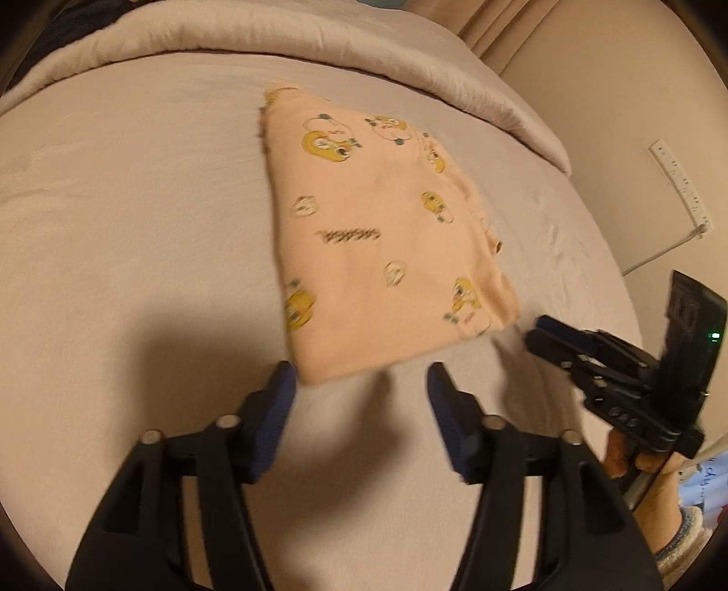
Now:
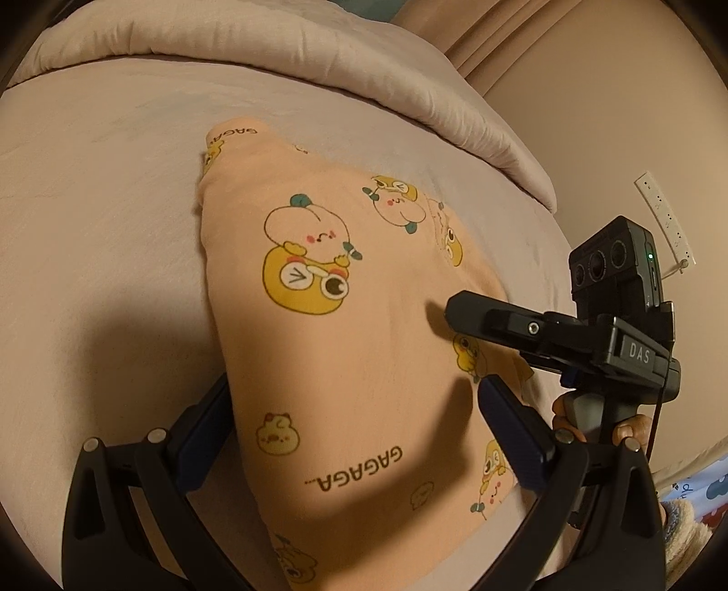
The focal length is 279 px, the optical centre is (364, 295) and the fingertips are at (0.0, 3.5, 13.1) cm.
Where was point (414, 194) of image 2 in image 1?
[404, 126]
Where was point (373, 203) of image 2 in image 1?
[371, 126]
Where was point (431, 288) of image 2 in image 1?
[412, 179]
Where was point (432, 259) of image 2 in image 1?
[416, 163]
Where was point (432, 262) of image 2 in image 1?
[415, 165]
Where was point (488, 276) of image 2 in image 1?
[465, 182]
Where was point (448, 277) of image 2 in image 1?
[429, 176]
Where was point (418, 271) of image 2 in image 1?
[403, 166]
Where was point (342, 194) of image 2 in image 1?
[351, 119]
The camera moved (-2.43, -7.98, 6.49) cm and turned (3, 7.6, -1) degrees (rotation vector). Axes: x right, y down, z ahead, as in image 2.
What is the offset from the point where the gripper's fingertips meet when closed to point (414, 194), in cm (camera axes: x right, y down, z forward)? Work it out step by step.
Match in image 1: (404, 126)
Lens distortion: too large to triangulate
Depth ≈ 17.4 cm
Right of the camera ≈ 3.3 cm
Down from the camera ≈ -6.7 cm
Offset = (right, down, depth) − fingertips = (3.3, -6.7, 17.4) − (0.0, 3.5, 13.1) = (3.3, -10.2, 4.3) cm
Between the fingers? no
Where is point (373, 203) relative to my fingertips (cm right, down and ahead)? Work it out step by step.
Match in image 1: (371, 126)
Lens distortion: too large to triangulate
Depth ≈ 14.2 cm
Right of the camera ≈ 0.5 cm
Down from the camera ≈ -4.9 cm
Offset = (right, down, depth) − fingertips = (0.5, -4.9, 14.2) − (0.0, 3.5, 13.1) = (0.5, -8.4, 1.1) cm
Between the fingers? no
